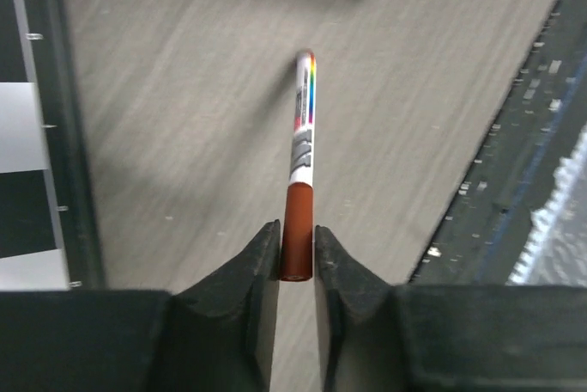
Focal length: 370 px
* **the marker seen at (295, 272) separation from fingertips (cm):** 2.5
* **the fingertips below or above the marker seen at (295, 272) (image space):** above
